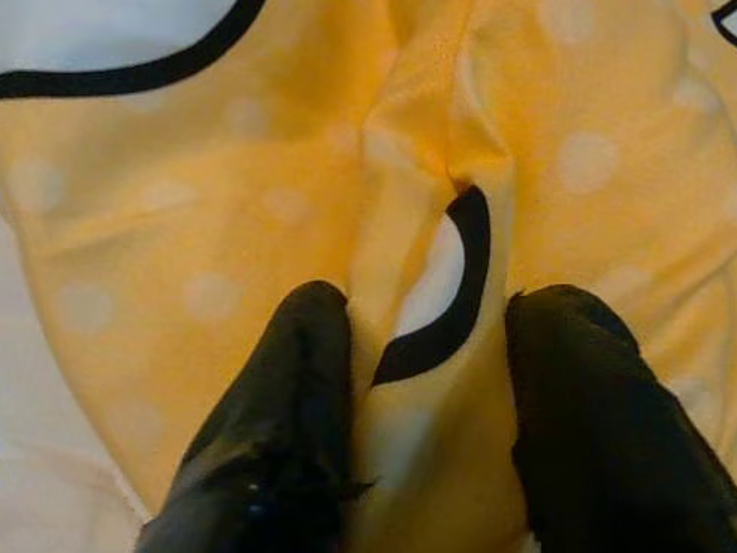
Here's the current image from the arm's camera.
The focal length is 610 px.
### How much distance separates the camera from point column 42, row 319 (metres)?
0.124 metres

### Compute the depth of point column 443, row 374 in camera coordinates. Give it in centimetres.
8.6 centimetres

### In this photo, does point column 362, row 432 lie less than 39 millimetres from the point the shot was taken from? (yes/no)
no

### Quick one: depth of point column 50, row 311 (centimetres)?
12.1 centimetres

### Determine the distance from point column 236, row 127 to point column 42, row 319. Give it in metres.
0.055 metres

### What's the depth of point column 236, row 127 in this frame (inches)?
5.1 inches

